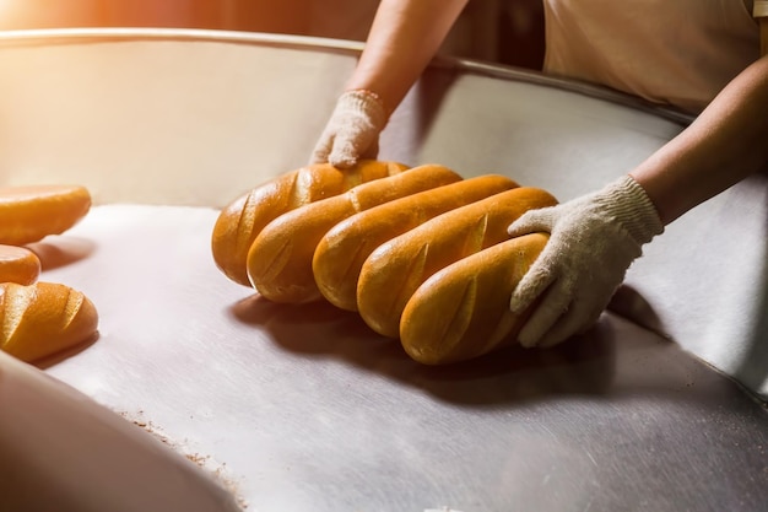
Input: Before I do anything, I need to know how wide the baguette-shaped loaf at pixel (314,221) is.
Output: 0.09 m
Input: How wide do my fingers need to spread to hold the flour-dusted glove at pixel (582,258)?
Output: 0.11 m
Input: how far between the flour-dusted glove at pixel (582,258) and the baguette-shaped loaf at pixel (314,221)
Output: 0.27 m
